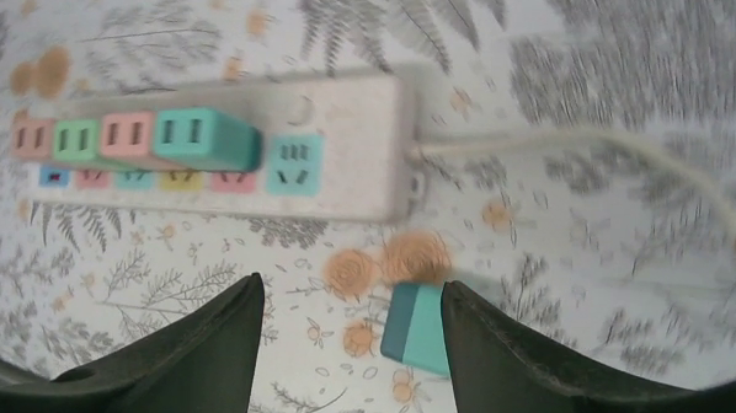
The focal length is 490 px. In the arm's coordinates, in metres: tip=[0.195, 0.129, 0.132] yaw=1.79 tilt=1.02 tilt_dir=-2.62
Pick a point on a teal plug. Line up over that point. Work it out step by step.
Teal plug: at (414, 330)
Spot straight below the gripper: (453, 280)
Gap right in the picture ≈ -0.013 m
Gap up in the picture ≈ -0.024 m
Picture right, in the arm's axes = (cos(yaw), sin(yaw)) = (cos(1.79), sin(1.79)) = (-0.217, 0.976)
Picture up, in the arm's axes = (-sin(yaw), cos(yaw)) = (-0.976, -0.217)
Move = gap right · picture right + gap up · picture up = -0.013 · (-0.217, 0.976) + (-0.024) · (-0.976, -0.217) = (0.026, -0.007) m
Target = tip + move = (0.195, 0.129) + (0.026, -0.007) = (0.221, 0.122) m
Length of the move = √(0.026² + (-0.007)²) = 0.027 m
Lined up already (within 0.02 m)? 0.027 ≥ 0.02, so no
